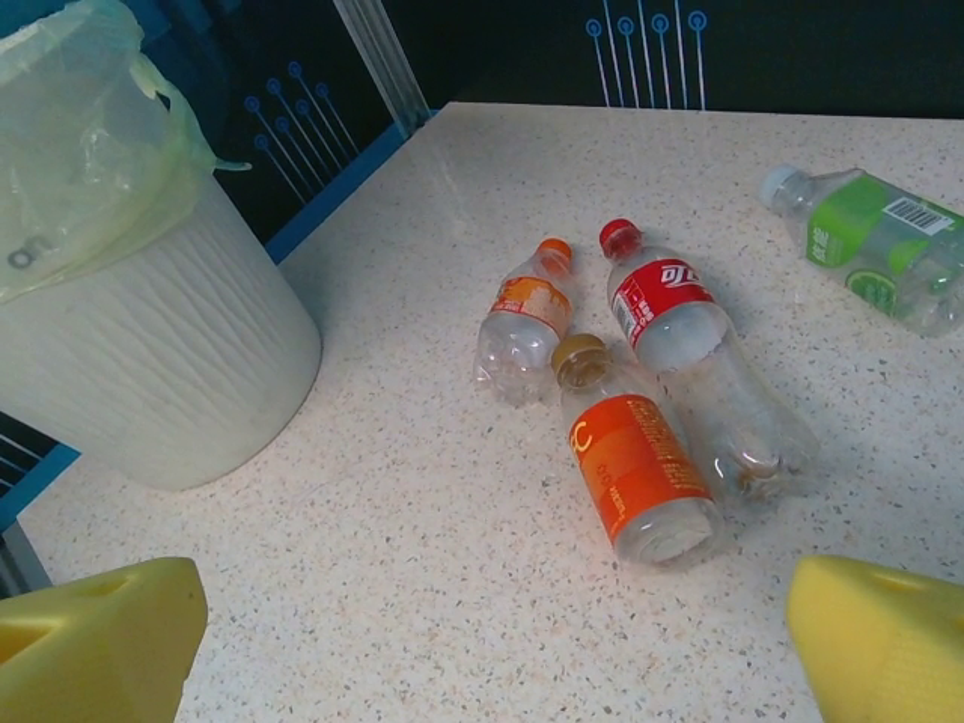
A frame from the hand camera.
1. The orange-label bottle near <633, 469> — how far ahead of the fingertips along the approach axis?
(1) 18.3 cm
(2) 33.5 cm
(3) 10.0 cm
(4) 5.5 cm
1
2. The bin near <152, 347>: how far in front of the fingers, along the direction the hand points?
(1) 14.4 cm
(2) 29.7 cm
2
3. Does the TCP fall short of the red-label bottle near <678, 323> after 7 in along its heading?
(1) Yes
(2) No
1
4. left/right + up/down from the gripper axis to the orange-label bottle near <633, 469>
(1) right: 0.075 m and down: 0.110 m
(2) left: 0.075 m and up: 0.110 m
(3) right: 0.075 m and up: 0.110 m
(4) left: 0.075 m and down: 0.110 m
1
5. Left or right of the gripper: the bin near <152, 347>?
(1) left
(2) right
1
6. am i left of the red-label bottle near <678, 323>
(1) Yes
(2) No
1
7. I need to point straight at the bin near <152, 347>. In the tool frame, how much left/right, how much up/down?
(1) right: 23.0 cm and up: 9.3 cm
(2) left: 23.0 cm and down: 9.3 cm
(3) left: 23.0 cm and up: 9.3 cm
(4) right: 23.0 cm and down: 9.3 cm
2
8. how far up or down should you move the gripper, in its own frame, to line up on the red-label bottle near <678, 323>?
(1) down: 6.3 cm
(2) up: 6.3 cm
1
